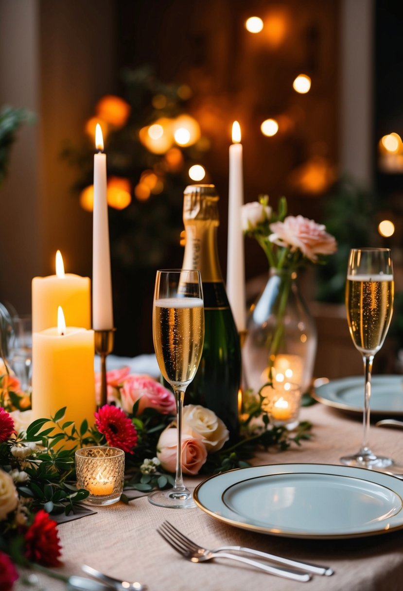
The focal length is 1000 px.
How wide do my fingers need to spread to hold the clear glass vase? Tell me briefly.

About 9.3cm across.

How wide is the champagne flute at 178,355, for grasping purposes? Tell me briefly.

4.5cm, roughly.

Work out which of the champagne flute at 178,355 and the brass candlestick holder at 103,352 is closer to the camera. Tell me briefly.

The champagne flute, it seems.

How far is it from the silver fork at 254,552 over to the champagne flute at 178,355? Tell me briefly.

Close to 21.5cm.

